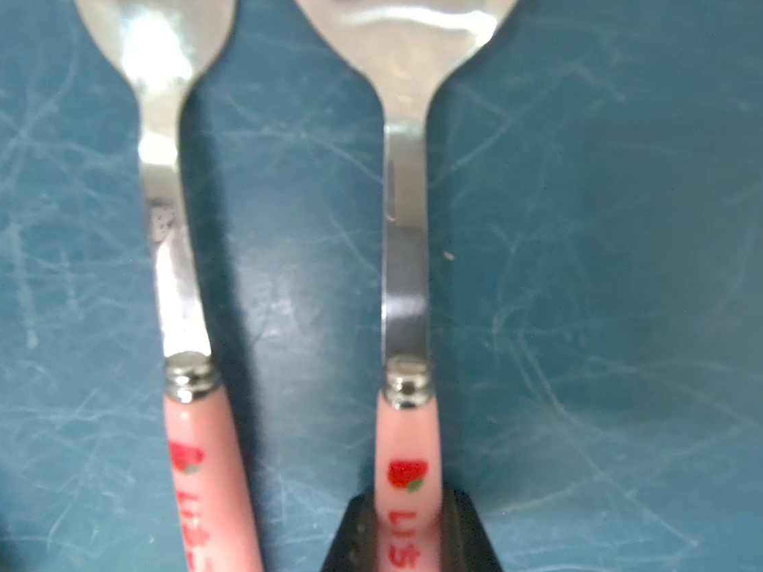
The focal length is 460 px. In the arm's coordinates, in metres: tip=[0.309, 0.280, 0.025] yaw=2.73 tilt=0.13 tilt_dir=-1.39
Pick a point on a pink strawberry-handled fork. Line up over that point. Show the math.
Pink strawberry-handled fork: at (182, 283)
Going straight down, the gripper lands at: (406, 521)
Gap right in the picture: about -0.038 m
Gap up in the picture: about 0.050 m
Picture right, in the arm's axes = (cos(yaw), sin(yaw)) = (cos(2.73), sin(2.73)) = (-0.916, 0.400)
Picture up, in the arm's axes = (-sin(yaw), cos(yaw)) = (-0.400, -0.916)
Move = gap right * picture right + gap up * picture up = -0.038 * (-0.916, 0.400) + 0.050 * (-0.400, -0.916) = (0.015, -0.061) m
New position = tip + move = (0.309, 0.280) + (0.015, -0.061) = (0.324, 0.219) m
Length of the move = sqrt(0.015^2 + (-0.061)^2) = 0.063 m
Lined up to begin with (within 0.02 m)? 0.063 >= 0.02, so no
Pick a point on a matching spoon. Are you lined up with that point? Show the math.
Matching spoon: at (403, 416)
Going straight down, the gripper lands at: (406, 521)
Gap right in the picture: about 0.000 m
Gap up in the picture: about 0.030 m
Picture right, in the arm's axes = (cos(yaw), sin(yaw)) = (cos(2.73), sin(2.73)) = (-0.916, 0.400)
Picture up, in the arm's axes = (-sin(yaw), cos(yaw)) = (-0.400, -0.916)
Move = gap right * picture right + gap up * picture up = 0.000 * (-0.916, 0.400) + 0.030 * (-0.400, -0.916) = (-0.012, -0.027) m
New position = tip + move = (0.309, 0.280) + (-0.012, -0.027) = (0.297, 0.253) m
Length of the move = sqrt((-0.012)^2 + (-0.027)^2) = 0.030 m
Lined up (within 0.02 m)? 0.030 >= 0.02, so no
